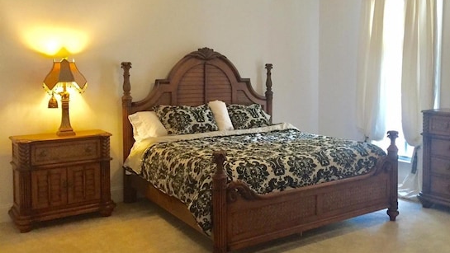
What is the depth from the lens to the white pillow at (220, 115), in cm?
488.7
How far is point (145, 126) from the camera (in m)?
4.520
